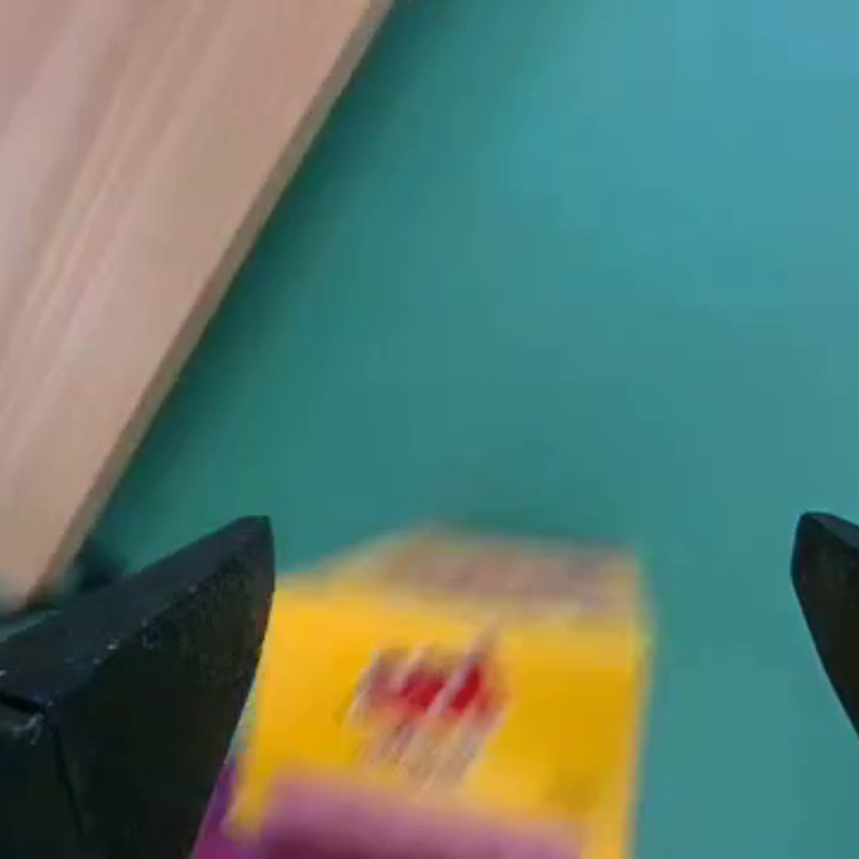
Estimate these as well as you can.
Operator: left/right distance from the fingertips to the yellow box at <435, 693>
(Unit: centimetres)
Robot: From here, 2 cm left.
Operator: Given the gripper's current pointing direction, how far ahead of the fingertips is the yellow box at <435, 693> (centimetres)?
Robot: 1 cm or so.
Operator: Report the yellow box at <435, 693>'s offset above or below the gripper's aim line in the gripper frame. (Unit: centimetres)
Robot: It's 3 cm down in the gripper's frame.
